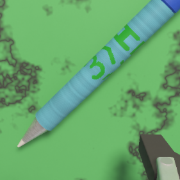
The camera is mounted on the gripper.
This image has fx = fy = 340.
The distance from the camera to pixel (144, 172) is 20 centimetres.
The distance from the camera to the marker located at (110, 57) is 17 centimetres.
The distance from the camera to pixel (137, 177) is 20 centimetres.
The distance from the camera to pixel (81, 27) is 17 centimetres.
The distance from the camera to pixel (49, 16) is 17 centimetres.
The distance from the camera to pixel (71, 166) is 20 centimetres.
